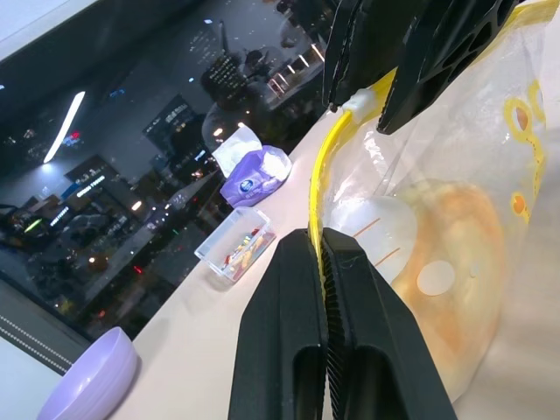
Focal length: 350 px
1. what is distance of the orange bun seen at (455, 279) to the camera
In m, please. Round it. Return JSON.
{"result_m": 0.16}
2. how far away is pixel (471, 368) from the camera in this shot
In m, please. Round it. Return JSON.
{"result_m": 0.16}
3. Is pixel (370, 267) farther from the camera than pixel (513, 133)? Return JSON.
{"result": false}
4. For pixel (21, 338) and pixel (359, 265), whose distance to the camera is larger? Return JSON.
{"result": "pixel (21, 338)"}
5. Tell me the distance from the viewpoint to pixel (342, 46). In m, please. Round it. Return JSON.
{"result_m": 0.12}
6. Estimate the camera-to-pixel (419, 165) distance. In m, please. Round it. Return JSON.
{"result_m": 0.15}
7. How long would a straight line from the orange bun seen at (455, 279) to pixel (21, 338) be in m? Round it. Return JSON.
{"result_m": 0.69}
